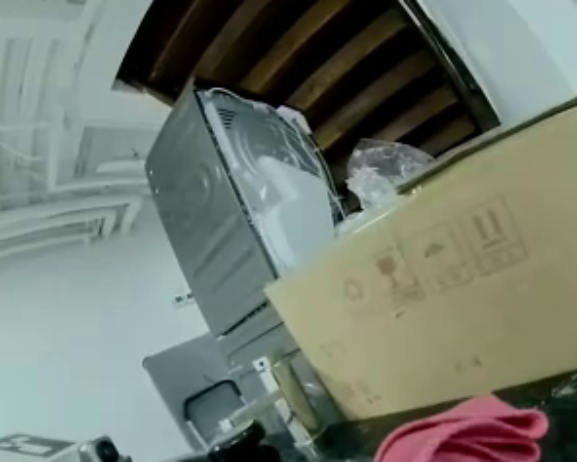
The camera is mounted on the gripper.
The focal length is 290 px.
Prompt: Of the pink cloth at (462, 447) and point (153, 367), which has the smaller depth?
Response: the pink cloth at (462, 447)

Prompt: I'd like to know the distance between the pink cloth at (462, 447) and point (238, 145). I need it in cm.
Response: 108.9 cm

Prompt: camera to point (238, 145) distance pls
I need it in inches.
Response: 42.1 in

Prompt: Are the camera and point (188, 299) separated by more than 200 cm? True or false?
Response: true

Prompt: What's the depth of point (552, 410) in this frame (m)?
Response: 0.158 m

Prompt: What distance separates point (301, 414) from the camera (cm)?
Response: 43.2 cm

